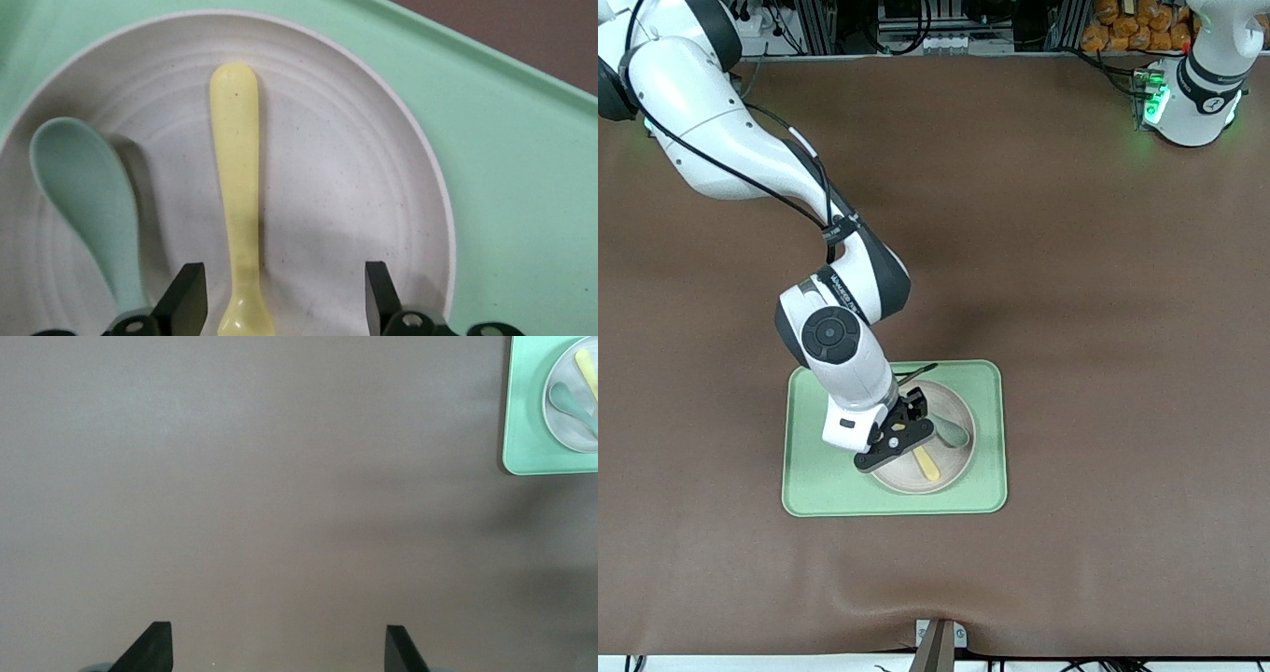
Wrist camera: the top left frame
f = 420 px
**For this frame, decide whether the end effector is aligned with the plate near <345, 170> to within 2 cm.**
no

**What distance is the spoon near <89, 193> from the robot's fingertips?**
9.3 cm away.

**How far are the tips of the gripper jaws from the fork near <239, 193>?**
4.5 cm.

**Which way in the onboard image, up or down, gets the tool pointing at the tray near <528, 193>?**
Go up.

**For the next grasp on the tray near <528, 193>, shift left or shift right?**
The tray near <528, 193>? right.

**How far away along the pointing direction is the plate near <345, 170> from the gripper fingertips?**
3.2 cm forward.

